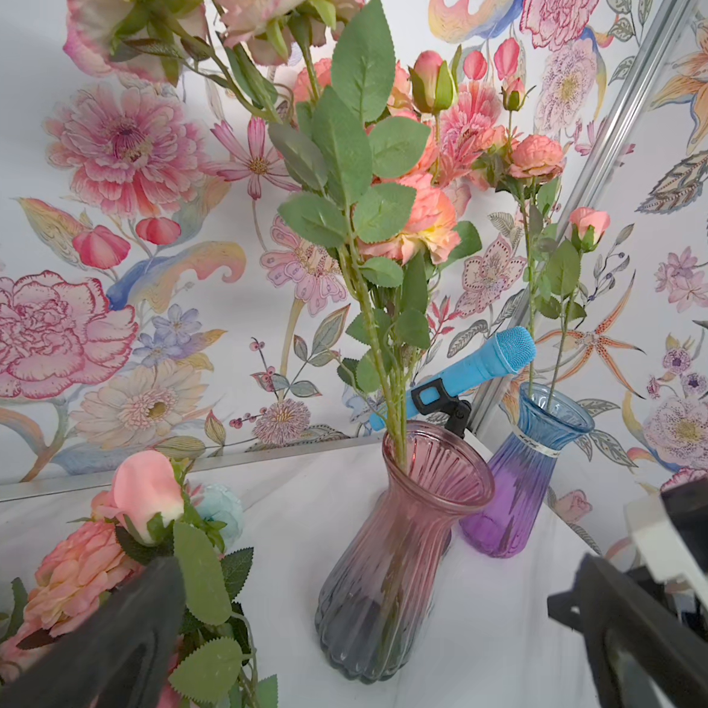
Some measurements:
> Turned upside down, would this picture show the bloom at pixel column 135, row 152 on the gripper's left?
no
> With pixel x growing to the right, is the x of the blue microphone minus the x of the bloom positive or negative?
positive
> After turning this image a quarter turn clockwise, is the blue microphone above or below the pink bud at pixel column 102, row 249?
below
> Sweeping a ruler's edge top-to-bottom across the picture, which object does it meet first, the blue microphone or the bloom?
the bloom
